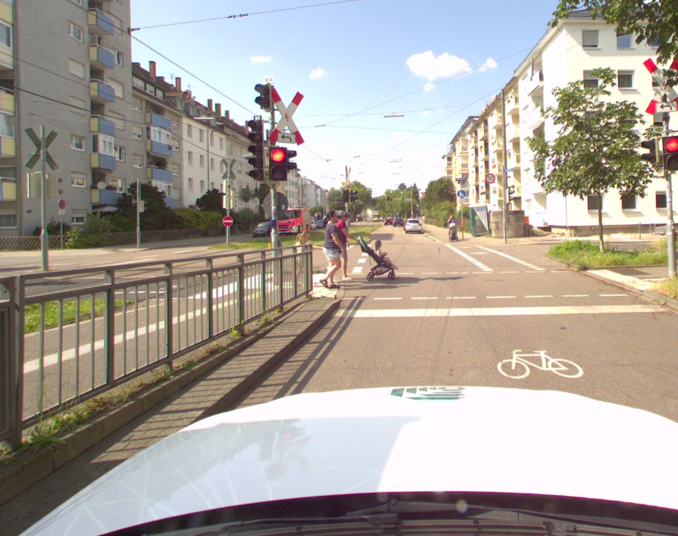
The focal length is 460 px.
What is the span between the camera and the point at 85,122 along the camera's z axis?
3773 cm

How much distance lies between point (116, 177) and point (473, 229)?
30076 mm

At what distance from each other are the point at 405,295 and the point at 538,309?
8.73ft

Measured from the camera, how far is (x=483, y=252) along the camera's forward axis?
1831 cm

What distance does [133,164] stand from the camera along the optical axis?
47.0 meters

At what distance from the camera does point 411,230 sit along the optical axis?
46.0m

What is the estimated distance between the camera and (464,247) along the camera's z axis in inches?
896

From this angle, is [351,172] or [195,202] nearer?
[351,172]

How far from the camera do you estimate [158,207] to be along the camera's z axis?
41100mm

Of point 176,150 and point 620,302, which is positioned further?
point 176,150

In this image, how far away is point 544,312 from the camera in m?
6.54

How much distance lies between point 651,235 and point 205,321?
1187 inches

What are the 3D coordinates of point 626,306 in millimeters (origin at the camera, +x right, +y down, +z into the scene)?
(4550, 633, 6633)

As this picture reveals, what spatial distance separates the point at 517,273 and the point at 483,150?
159ft

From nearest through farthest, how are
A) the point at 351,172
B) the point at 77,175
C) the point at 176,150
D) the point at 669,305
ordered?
1. the point at 669,305
2. the point at 351,172
3. the point at 77,175
4. the point at 176,150

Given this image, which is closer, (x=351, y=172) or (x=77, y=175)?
(x=351, y=172)

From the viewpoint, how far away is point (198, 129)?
5984cm

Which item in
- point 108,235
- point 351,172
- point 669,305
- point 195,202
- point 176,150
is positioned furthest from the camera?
point 195,202

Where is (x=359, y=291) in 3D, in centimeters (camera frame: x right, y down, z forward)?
(50, 46, 955)

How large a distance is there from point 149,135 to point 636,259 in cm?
4682

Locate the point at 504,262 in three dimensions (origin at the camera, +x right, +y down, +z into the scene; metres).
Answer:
(5.40, -0.14, 14.17)

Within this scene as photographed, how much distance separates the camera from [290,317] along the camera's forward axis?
682 cm

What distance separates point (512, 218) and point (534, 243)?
156 inches
